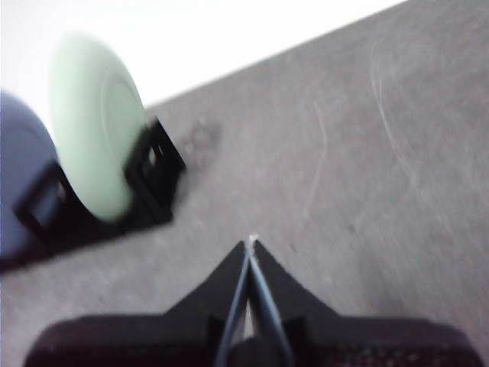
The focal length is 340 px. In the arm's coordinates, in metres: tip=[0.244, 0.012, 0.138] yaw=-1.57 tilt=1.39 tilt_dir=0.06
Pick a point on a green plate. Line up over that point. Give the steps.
Green plate: pixel (95, 121)
Going straight down, the gripper lands: below the picture
Error right in the picture: about -0.147 m
Error up in the picture: about 0.205 m
Picture right, in the arm's axes = (cos(yaw), sin(yaw)) = (cos(-1.57), sin(-1.57)) = (0.001, -1.000)
Picture up, in the arm's axes = (-sin(yaw), cos(yaw)) = (1.000, 0.001)
Move = error right * picture right + error up * picture up = -0.147 * (0.001, -1.000) + 0.205 * (1.000, 0.001) = (0.205, 0.147) m
Target = tip + move = (0.244, 0.012) + (0.205, 0.147) = (0.449, 0.159) m
Length of the move = sqrt(0.205^2 + 0.147^2) = 0.252 m
Lined up before the move (within 0.02 m)? 0.252 >= 0.02, so no
